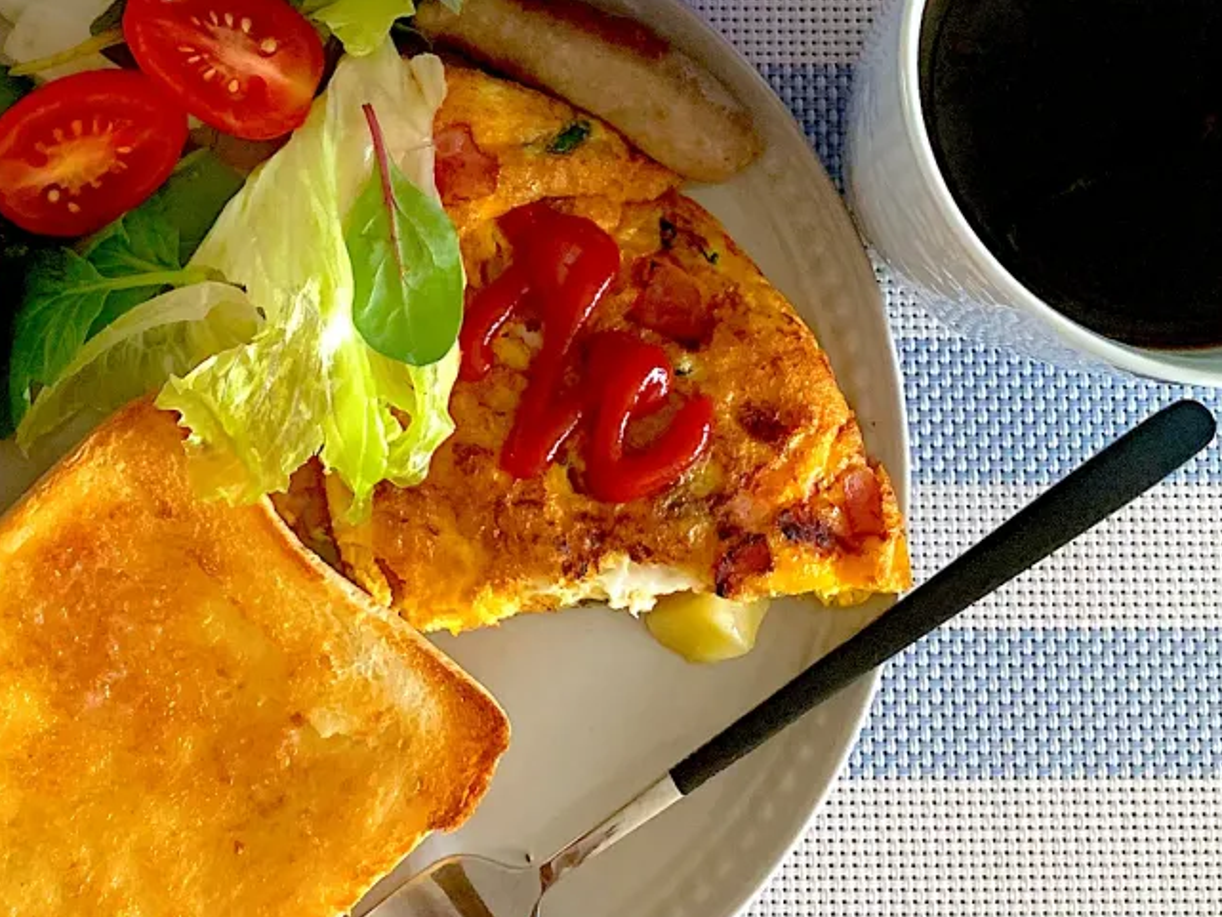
From one end to the other, the black fork handle is roughly 112 millimeters.
As the crow flies, the cherry tomato half seen at 81,151 to the frittata slice seen at 712,342 is 121 millimeters.
The span of the frittata slice seen at 712,342 from edge to edge is 95 millimeters.
Taking depth into account, the black fork handle seen at 971,576 and the salad greens seen at 317,302 are 124 millimeters apart.
